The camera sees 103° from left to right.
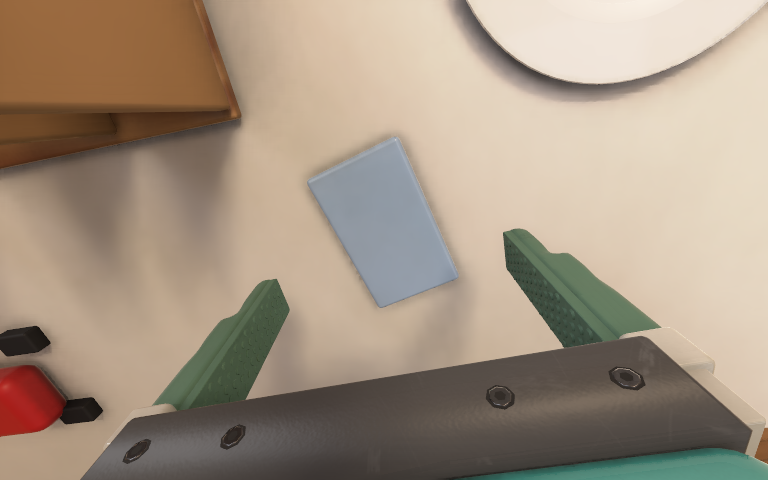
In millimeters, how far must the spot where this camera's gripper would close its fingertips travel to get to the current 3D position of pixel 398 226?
45

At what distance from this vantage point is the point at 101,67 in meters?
0.091

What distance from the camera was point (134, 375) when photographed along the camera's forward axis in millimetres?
250

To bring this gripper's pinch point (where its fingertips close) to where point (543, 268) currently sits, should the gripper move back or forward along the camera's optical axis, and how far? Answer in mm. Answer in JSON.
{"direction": "back", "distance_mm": 44}

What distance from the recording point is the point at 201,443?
0.059 meters

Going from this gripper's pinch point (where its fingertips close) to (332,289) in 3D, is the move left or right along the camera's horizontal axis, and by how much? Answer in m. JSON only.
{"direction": "left", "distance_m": 0.039}

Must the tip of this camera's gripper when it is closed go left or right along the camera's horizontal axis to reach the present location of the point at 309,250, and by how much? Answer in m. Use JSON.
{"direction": "left", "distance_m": 0.052}

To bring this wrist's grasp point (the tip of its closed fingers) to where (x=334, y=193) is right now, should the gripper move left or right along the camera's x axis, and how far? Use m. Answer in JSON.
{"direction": "left", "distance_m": 0.032}

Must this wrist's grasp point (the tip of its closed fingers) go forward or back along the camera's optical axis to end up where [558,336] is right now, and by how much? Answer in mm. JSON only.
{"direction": "back", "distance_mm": 50}

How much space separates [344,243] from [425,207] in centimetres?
5.5

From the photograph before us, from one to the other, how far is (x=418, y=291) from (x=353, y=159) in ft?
0.313

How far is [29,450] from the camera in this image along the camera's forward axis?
29.1 cm

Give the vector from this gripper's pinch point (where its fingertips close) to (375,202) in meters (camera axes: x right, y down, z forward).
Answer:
(-0.008, -0.039, 0.031)

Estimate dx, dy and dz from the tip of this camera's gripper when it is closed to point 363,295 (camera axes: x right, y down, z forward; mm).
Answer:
(-17, 23, 64)

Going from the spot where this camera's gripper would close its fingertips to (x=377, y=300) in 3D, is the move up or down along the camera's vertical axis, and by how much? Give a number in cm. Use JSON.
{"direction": "down", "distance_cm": 2.5}

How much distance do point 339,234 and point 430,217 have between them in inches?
2.24

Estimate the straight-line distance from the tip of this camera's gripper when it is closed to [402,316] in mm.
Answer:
81

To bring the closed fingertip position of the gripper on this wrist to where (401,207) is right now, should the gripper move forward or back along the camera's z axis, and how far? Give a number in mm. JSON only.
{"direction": "forward", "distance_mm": 32}

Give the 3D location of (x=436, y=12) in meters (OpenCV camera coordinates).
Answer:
(0.026, -0.111, 0.151)

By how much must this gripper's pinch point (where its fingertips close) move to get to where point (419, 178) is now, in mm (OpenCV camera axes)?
(18, -53, 31)
